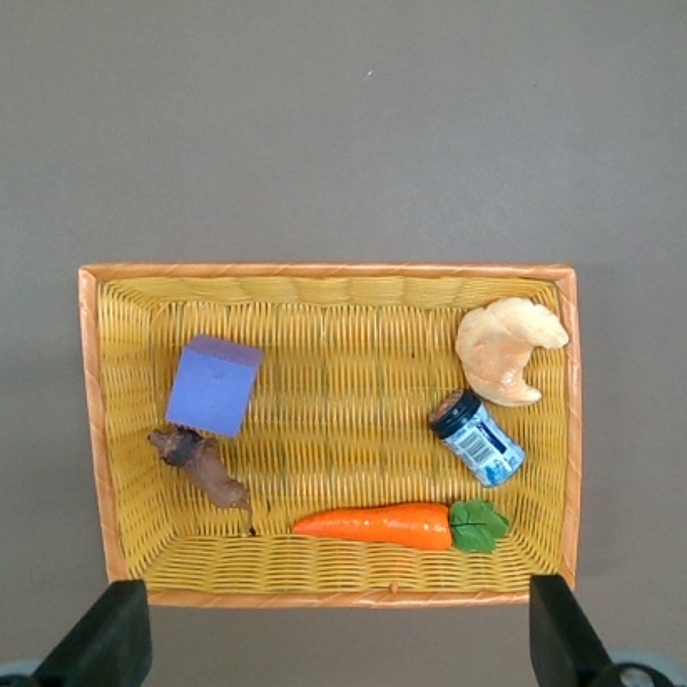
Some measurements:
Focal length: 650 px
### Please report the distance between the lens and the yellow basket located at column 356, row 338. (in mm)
Approximately 575 millimetres.

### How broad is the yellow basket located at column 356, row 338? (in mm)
I'd say 280 millimetres.

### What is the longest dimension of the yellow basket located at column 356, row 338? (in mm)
393 millimetres.

